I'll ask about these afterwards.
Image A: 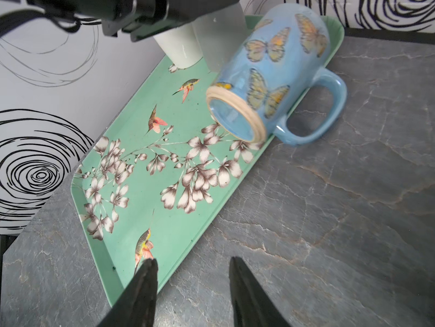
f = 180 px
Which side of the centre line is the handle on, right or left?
right
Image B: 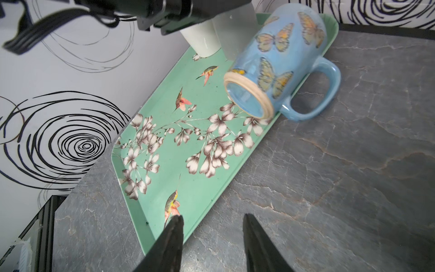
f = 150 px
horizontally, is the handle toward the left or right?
right
